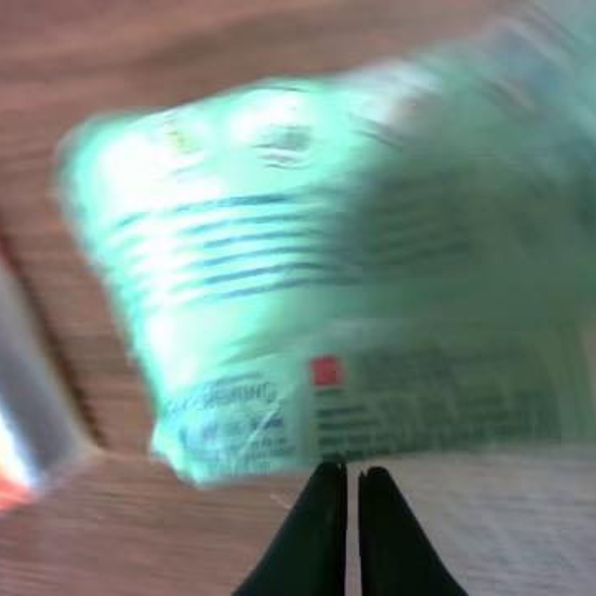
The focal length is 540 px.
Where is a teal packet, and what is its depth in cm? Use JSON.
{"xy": [464, 247], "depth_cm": 10.2}
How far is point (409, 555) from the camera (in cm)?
6.2
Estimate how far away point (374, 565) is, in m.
0.062
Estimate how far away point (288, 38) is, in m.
0.107
